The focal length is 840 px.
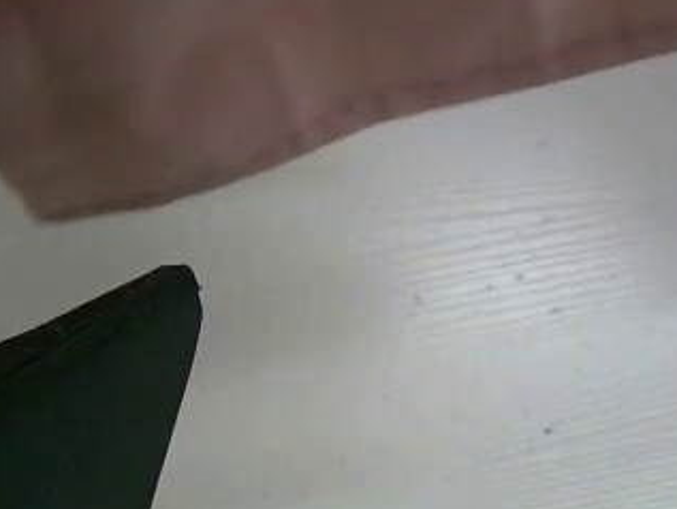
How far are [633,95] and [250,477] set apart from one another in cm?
23.1

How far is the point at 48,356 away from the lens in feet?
0.355

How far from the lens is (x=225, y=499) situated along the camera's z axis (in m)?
0.327

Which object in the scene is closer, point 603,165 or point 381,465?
point 381,465

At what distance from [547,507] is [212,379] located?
13.9cm

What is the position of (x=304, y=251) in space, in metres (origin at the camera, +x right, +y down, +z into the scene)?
(-0.013, -0.002, 0.349)

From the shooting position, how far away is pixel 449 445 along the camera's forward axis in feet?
1.082

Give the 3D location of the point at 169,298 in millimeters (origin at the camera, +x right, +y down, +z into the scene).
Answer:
(-27, 7, 145)

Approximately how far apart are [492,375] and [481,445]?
0.028 m

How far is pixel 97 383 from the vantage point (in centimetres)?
12.0

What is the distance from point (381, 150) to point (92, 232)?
120 millimetres

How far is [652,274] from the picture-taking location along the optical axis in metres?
0.346

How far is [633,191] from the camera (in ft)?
1.165

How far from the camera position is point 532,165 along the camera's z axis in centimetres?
35.8

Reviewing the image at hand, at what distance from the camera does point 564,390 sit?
1.096 feet

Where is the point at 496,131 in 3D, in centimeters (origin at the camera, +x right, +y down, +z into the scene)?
(7.0, -5.4, 36.2)

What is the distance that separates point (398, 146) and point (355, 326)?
7.9cm

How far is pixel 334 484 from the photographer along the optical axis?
32.7cm
